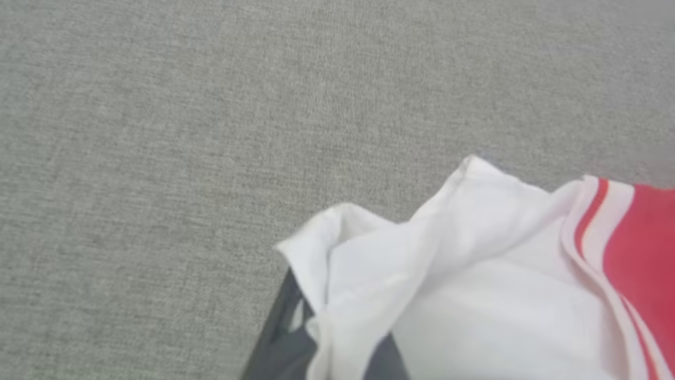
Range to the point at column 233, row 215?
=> 16.0 cm
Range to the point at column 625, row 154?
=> 21.3 cm
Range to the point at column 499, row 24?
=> 26.7 cm
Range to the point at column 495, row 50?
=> 24.8 cm
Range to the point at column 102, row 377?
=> 12.6 cm
